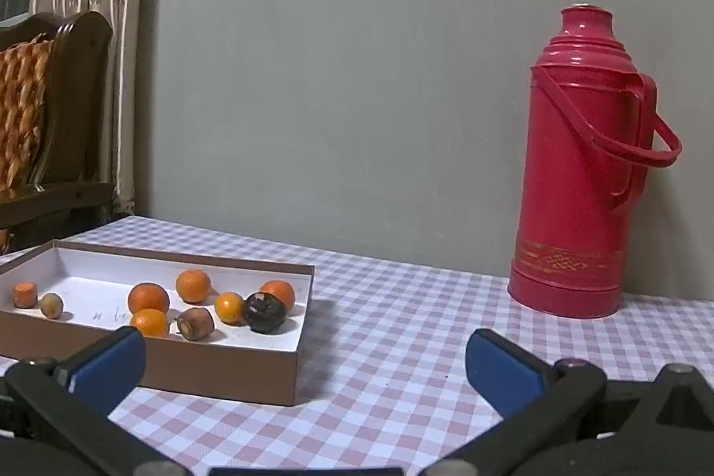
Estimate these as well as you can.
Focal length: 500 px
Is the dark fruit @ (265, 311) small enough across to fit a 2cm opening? No
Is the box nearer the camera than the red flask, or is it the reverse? The box
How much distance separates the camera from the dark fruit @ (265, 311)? 46.8cm
